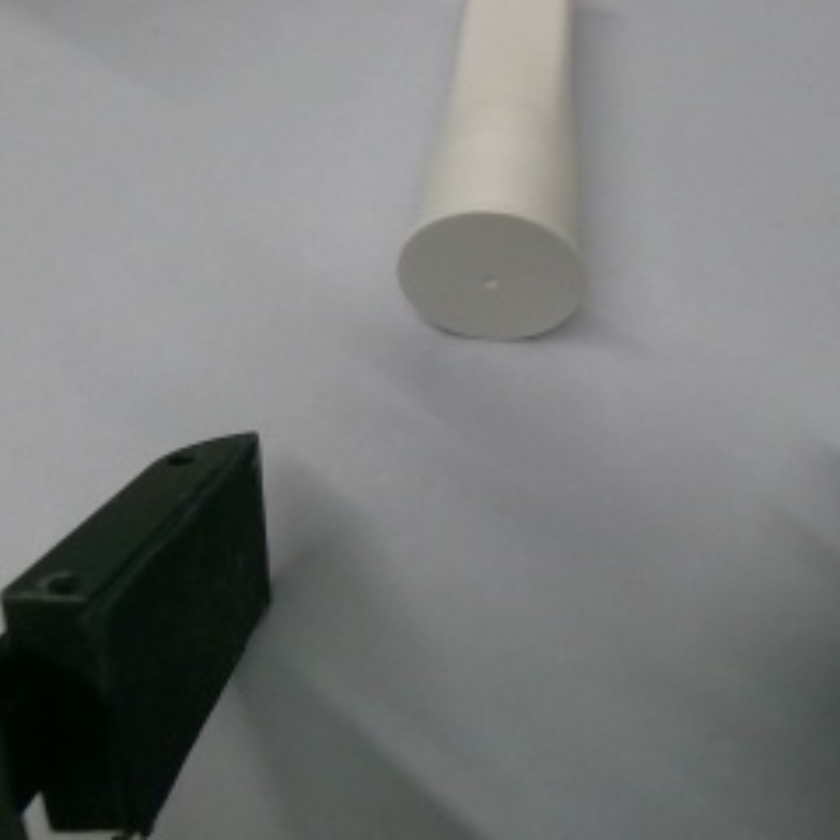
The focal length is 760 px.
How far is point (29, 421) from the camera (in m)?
0.11
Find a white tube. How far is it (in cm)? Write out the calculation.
Location: (488, 267)
Opposite edges: (432, 169), (575, 169)
Span in pixels = 575 − 432 = 143 px
Real span ≈ 2.1 cm
Depth = focal length × real span ÷ span in pixels = 760 × 2.1 ÷ 143 = 11.2 cm
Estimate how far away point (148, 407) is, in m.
0.12
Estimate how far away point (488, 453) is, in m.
0.11
